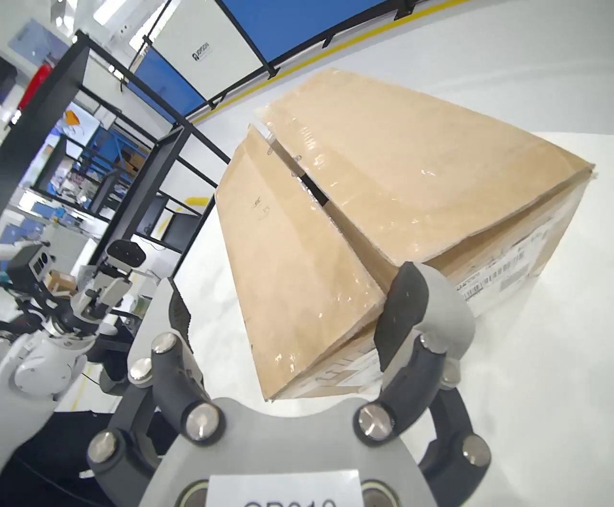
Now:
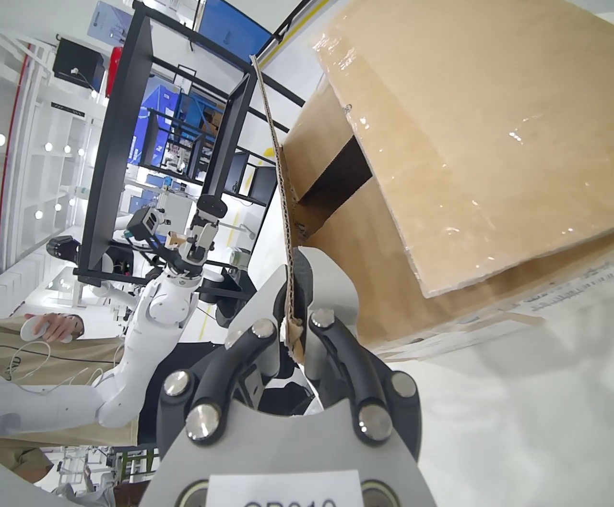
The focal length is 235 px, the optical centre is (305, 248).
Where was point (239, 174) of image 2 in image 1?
[154, 217]
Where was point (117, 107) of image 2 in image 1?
[26, 125]
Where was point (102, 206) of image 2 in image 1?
out of view
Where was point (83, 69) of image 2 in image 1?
out of view
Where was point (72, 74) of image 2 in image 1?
out of view
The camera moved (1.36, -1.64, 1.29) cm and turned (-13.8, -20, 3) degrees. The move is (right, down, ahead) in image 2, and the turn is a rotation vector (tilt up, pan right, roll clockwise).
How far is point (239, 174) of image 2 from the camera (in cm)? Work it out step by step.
In image 1: (154, 217)
Lens distortion: small
Without the rotation = (154, 217) rotated by (13.8, 20, -3) degrees = (245, 170)
Shift in x = 245 − 239 = 6 px, too small to triangulate
Depth by eye ≈ 166.1 cm
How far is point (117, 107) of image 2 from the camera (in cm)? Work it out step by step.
In image 1: (26, 125)
Lens distortion: too large to triangulate
Depth by eye ≈ 57.4 cm
